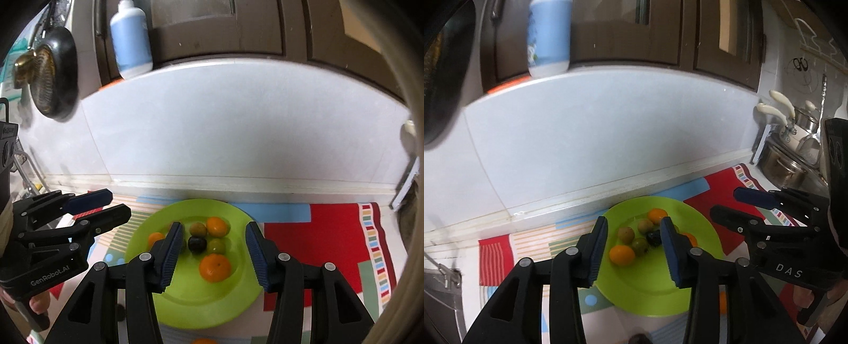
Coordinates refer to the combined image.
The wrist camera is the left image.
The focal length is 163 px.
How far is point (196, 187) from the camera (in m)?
0.291
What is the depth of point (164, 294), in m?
0.178
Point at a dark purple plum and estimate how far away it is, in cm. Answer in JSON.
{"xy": [197, 244], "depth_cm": 22.4}
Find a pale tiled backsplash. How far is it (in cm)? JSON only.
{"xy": [238, 127], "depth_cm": 21.8}
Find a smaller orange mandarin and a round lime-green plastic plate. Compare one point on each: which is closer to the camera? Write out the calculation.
Smaller orange mandarin: pixel (217, 226), depth ≈ 23.8 cm
Round lime-green plastic plate: pixel (201, 304), depth ≈ 16.7 cm
Comparison: 16.7 < 23.8
Closer to the camera: round lime-green plastic plate
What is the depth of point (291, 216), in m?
0.261
